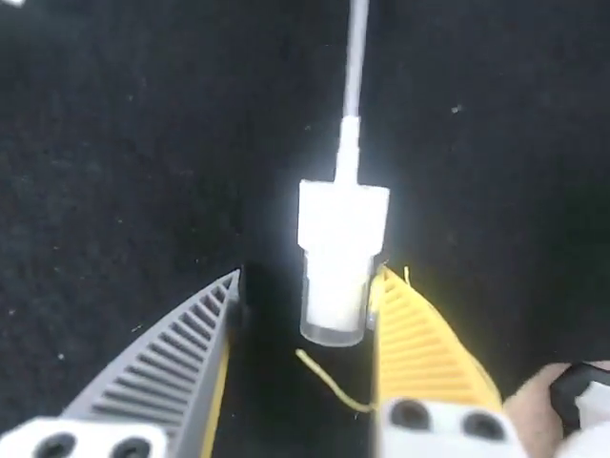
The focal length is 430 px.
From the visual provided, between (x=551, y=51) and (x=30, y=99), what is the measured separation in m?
0.17

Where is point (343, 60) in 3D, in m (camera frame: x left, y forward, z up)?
(-0.016, 0.142, 0.054)

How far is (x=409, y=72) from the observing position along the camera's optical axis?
14.5 cm

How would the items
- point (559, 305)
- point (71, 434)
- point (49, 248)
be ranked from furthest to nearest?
point (559, 305) → point (49, 248) → point (71, 434)

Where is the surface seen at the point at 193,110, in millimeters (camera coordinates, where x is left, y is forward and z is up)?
(32, 136, 36)

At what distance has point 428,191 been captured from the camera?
147 millimetres

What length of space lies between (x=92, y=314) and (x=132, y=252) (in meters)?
0.02

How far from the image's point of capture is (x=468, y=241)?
149mm

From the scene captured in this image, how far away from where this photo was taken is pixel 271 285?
5.50 inches

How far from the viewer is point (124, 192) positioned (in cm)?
13.3

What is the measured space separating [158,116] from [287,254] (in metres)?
0.06

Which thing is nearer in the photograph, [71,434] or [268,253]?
[71,434]

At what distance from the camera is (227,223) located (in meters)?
0.14

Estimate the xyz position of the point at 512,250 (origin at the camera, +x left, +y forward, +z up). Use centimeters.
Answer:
(-7.5, 15.1, -0.9)

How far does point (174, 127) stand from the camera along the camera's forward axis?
0.443ft

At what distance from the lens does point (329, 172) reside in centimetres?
14.2

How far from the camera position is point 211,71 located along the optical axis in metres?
0.14

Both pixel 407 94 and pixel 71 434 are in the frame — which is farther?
pixel 407 94

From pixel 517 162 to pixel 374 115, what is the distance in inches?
2.09

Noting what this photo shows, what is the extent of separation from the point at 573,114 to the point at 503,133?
27 mm

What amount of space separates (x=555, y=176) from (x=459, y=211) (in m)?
0.04

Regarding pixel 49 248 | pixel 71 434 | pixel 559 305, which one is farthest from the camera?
pixel 559 305
